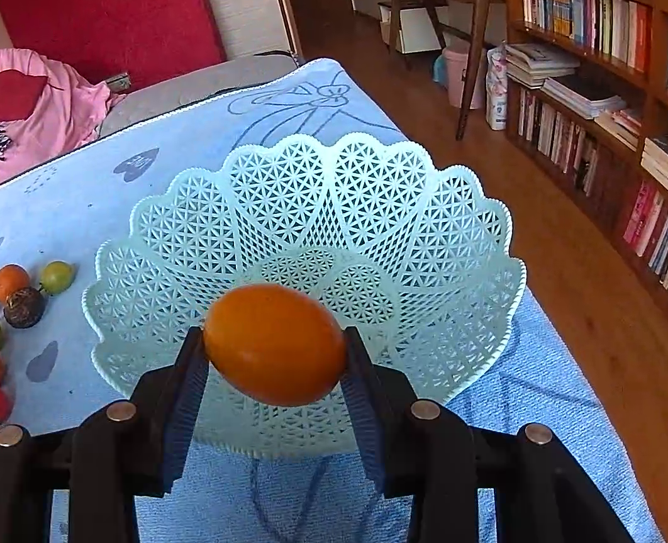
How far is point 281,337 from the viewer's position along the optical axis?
0.10 m

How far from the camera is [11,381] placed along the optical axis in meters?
0.21

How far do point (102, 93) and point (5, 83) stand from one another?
60.1cm

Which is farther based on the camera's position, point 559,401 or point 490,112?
point 490,112

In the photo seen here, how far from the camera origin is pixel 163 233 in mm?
219

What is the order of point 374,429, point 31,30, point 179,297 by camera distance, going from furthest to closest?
point 31,30 > point 179,297 > point 374,429

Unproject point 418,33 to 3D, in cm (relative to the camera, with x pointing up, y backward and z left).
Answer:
(165.8, -233.8, -67.0)

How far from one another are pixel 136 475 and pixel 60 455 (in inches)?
0.73

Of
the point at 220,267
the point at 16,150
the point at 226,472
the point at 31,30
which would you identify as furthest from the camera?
the point at 31,30

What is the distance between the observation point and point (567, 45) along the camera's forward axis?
102.6 cm

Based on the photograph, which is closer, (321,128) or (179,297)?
(179,297)

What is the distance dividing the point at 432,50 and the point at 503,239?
2.82 m

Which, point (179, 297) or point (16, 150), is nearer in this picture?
point (179, 297)

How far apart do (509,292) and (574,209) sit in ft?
4.65

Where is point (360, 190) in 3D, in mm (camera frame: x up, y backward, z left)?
(54, -258, -18)

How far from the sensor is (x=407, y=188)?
9.54 inches

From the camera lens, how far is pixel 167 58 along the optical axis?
8.083ft

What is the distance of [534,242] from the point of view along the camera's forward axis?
1186 millimetres

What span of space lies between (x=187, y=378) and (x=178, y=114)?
52.3 centimetres

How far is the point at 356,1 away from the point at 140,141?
5.08 meters

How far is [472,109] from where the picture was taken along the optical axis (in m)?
1.91

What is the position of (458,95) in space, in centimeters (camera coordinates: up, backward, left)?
(95.4, -193.0, -73.1)

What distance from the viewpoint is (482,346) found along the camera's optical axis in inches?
5.68
